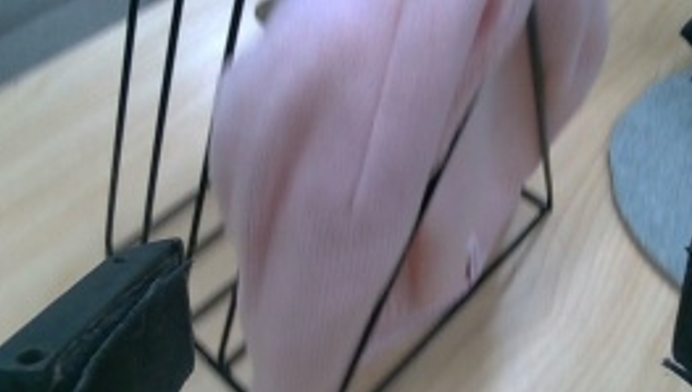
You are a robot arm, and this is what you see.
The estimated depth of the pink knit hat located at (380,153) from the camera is 13.8 centimetres.
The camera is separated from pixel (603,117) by 37.1 centimetres.
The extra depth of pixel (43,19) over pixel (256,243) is 128.8 centimetres.
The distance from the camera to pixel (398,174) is 14.1 centimetres.
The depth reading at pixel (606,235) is 31.1 centimetres.
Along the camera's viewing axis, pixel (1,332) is 28.6 centimetres out.
